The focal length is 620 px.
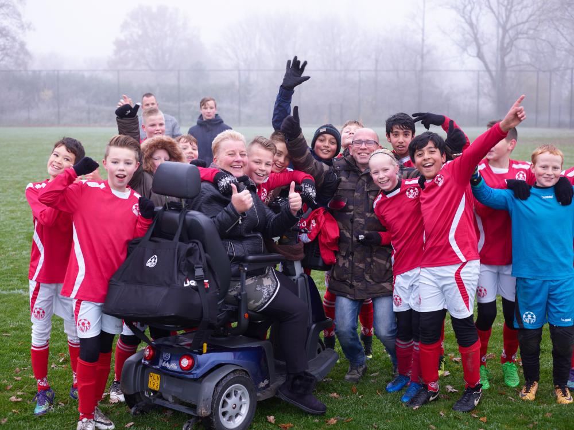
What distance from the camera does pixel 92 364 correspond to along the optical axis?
3.94m

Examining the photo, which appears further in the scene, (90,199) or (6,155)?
(6,155)

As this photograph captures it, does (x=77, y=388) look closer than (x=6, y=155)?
Yes

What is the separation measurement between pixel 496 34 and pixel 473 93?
7.07 metres

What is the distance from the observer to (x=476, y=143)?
13.0ft

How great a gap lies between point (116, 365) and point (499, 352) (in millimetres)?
3364

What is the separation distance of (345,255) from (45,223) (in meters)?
2.17

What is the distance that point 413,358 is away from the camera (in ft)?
15.1

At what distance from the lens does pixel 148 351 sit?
13.0ft

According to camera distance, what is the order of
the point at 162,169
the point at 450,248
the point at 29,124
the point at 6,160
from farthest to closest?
the point at 29,124 > the point at 6,160 > the point at 450,248 > the point at 162,169

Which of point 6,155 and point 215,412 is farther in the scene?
point 6,155

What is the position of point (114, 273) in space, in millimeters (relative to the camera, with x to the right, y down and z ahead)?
(-1063, 359, 3842)

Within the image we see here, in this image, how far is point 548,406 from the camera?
4363 millimetres

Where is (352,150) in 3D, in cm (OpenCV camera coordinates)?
(51, -50, 484)

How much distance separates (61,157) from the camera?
171 inches

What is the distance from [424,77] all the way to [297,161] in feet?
135

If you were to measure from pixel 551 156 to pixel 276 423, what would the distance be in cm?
263

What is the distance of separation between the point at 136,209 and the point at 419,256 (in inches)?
78.2

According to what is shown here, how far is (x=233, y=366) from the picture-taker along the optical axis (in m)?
3.96

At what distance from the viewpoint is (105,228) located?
3.93 meters

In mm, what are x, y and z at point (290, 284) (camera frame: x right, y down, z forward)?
(23, 495, 4457)

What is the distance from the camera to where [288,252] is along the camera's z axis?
14.9ft

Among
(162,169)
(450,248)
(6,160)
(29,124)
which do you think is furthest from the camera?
(29,124)
